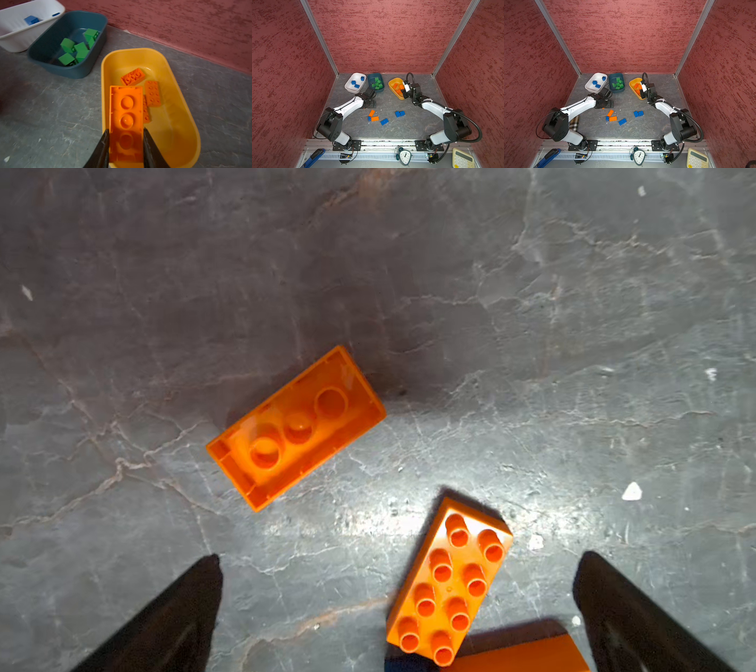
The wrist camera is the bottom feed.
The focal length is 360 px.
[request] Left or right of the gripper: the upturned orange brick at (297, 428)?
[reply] Left.
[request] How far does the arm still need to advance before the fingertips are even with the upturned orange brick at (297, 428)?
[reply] Around 5.4 cm.
